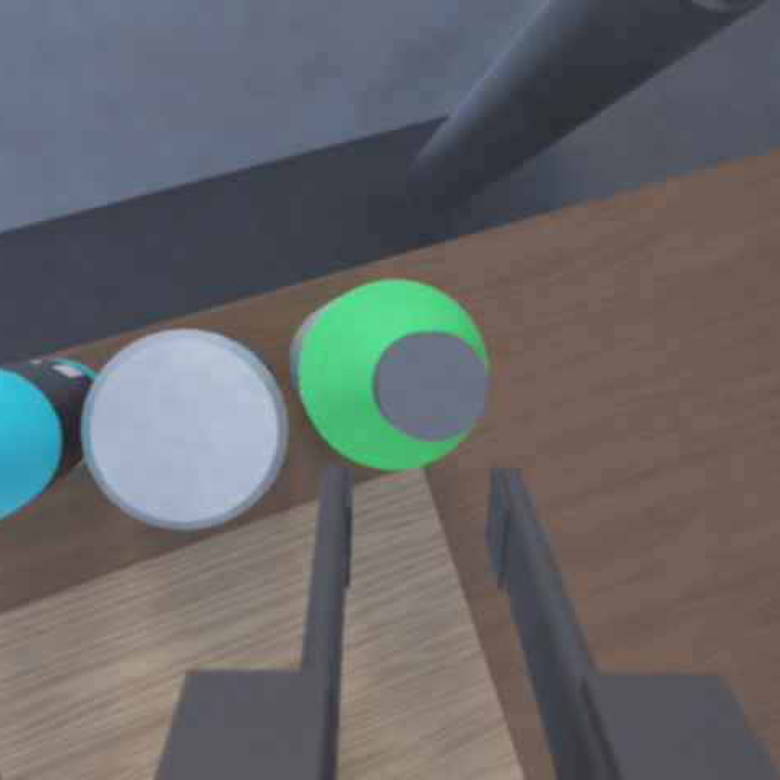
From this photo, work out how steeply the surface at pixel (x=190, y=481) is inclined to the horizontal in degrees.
0
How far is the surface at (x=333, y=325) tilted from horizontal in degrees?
63
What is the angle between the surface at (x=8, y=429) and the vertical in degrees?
23
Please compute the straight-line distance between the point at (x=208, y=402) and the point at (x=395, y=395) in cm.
9.9
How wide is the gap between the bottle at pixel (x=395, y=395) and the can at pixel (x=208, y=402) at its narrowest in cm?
0.7
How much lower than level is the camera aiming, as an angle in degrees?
80
